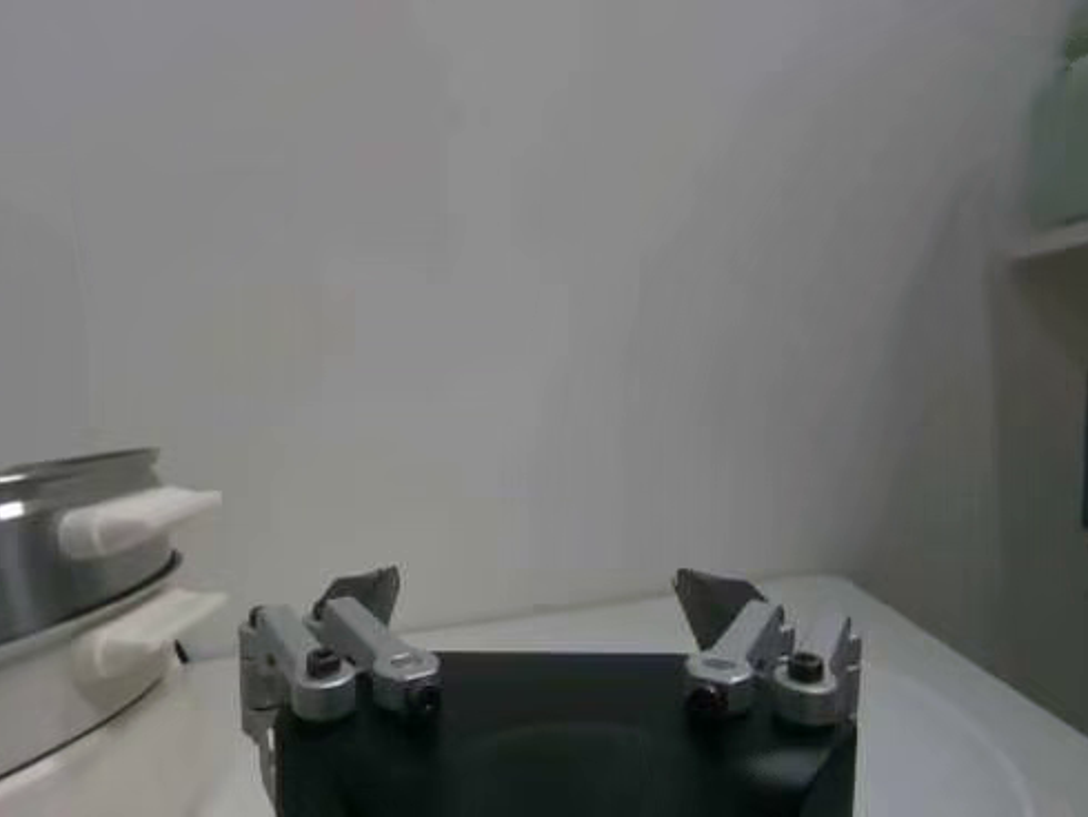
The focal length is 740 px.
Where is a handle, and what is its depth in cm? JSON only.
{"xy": [114, 527], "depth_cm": 34.1}
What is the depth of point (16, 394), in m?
0.68
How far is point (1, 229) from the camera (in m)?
0.67
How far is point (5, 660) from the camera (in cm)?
31.5
